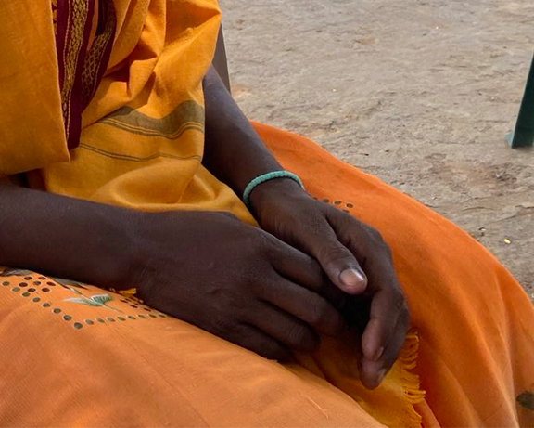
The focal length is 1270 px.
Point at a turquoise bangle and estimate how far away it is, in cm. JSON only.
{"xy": [268, 178], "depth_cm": 122.0}
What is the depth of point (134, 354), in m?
0.95
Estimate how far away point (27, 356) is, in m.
0.95
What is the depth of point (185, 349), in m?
0.98
